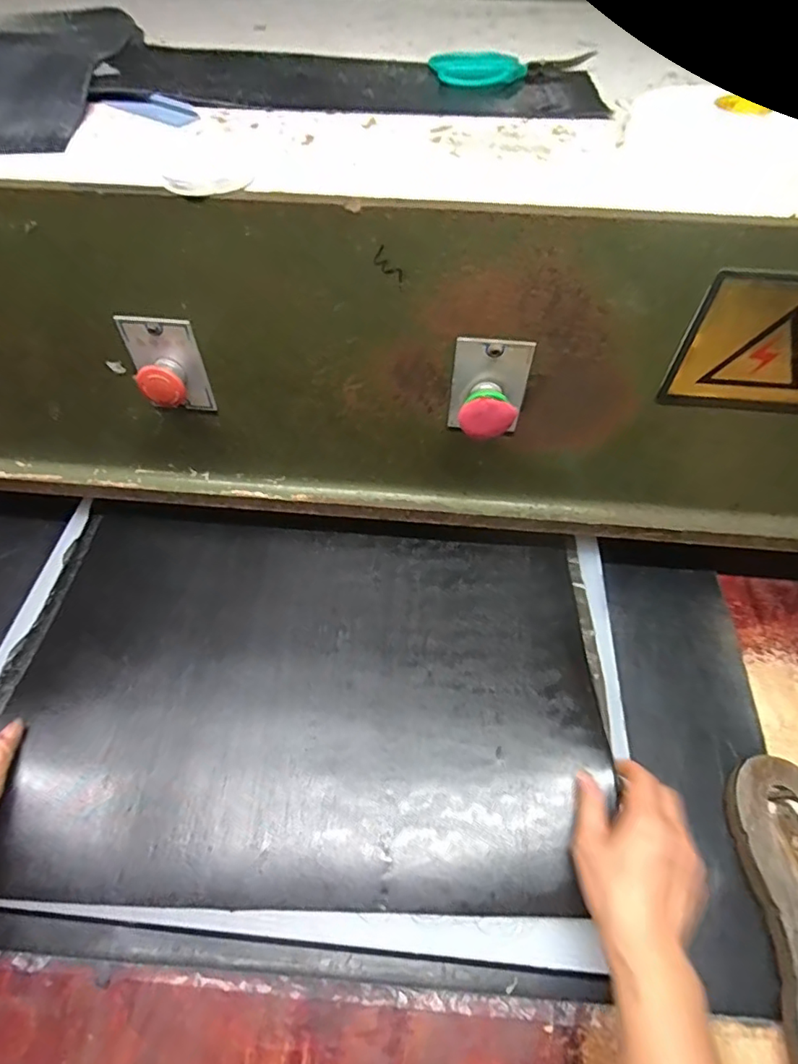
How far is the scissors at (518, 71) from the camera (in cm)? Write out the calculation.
Edge pixels: (427, 62), (594, 56)
Actual size across the view ≈ 15.6 cm
Apparent size = √((594 - 427)² + (62 - 56)²) = 167 px
Focal length ≈ 550 px
Depth = focal length · actual size / apparent size = 550 · 15.6 / 167 = 51.4 cm
